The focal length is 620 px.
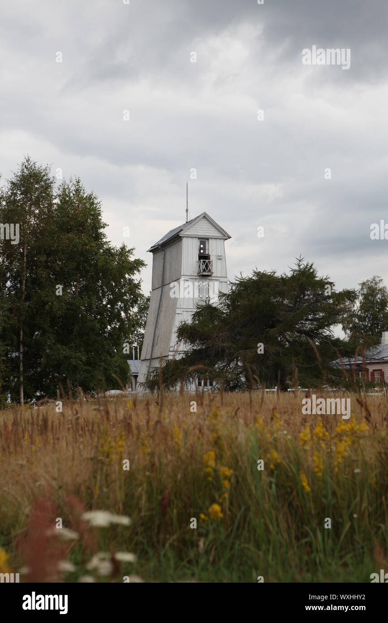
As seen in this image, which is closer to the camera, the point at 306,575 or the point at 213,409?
the point at 306,575

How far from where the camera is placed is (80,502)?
4.46m

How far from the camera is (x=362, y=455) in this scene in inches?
196

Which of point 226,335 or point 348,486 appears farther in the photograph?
point 226,335

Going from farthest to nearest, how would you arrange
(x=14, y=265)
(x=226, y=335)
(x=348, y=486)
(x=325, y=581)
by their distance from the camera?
1. (x=14, y=265)
2. (x=226, y=335)
3. (x=348, y=486)
4. (x=325, y=581)

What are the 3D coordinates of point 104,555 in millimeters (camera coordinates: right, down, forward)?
(-447, 1222, 3113)

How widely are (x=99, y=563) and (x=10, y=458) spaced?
11.2ft

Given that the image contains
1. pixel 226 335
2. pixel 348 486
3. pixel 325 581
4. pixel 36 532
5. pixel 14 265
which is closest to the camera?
pixel 36 532

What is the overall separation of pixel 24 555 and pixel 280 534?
167 centimetres

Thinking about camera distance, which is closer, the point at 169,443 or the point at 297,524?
the point at 297,524

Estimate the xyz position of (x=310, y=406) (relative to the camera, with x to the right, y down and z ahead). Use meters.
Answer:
(1.42, 1.16, 7.60)

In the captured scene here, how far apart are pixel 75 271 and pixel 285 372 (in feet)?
52.9

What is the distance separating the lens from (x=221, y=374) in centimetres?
2503

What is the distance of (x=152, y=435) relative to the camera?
16.7ft

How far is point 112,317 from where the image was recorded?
122 feet

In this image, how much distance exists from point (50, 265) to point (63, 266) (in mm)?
925

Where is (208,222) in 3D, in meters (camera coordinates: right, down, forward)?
(0.90, -5.69, 39.66)

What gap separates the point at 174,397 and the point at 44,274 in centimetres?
2345

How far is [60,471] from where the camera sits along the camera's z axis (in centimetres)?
498

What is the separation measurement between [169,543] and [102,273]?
33.7m

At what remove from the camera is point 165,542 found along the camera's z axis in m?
4.24

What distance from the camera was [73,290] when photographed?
36781mm

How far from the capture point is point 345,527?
418 centimetres
